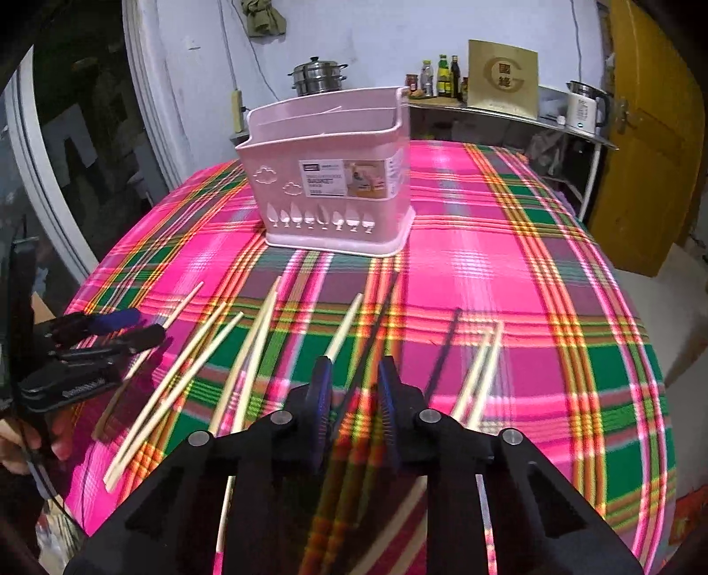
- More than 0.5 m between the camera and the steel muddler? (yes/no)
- no steel muddler in view
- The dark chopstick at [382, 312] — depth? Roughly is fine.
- 0.19 m
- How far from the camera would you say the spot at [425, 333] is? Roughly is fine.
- 0.17 m
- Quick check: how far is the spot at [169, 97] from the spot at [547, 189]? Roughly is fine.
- 1.31 m
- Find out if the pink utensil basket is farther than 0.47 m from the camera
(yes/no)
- no
